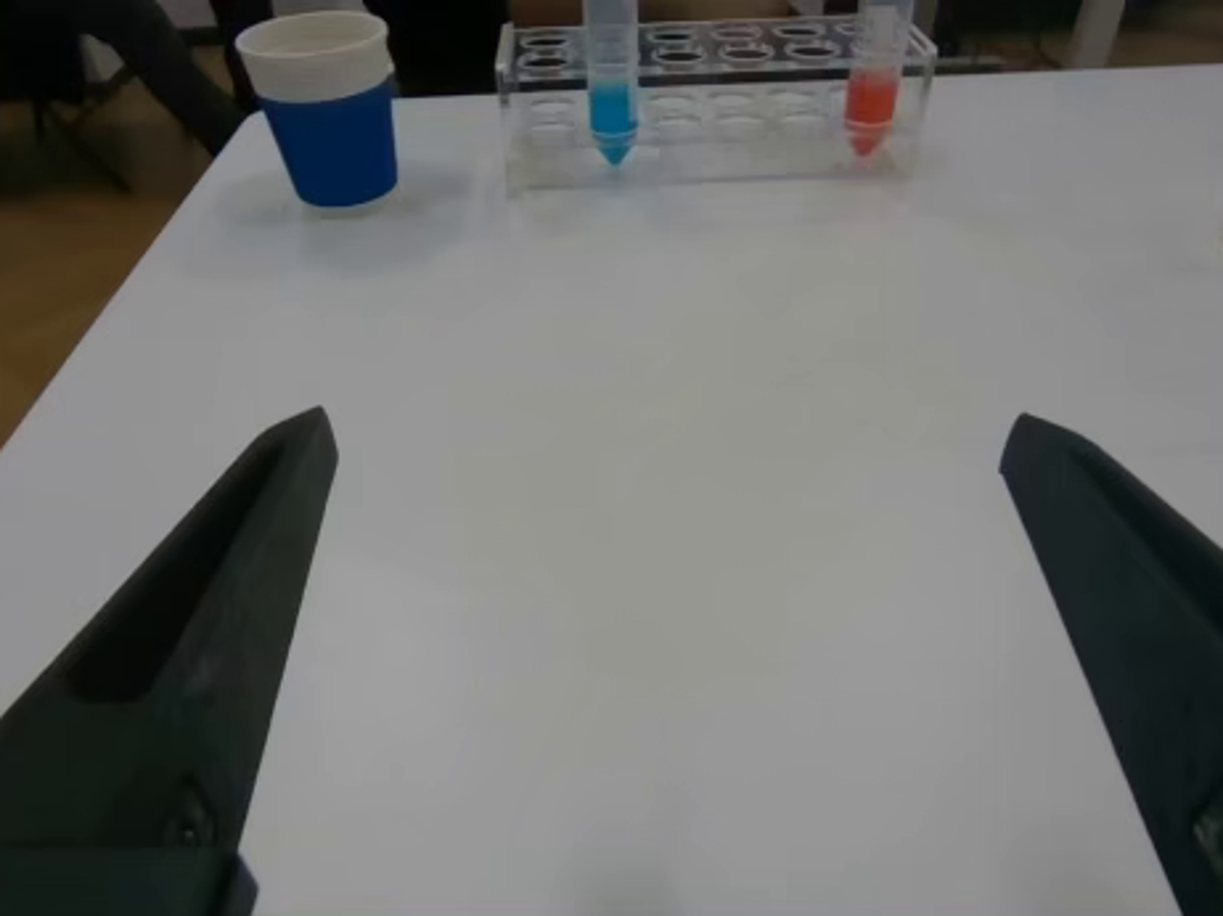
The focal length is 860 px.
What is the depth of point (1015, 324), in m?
0.39
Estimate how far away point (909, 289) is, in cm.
41.0
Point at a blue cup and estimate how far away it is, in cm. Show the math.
Pixel: (326, 144)
Opposite edges: (269, 119), (389, 100)
Size in the image = √((389 - 269)² + (119 - 100)²) = 121 px
Actual size ≈ 6.2 cm
Distance = focal length · actual size / size in the image = 860 · 6.2 / 121 = 44.1 cm
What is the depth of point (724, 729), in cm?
24.3
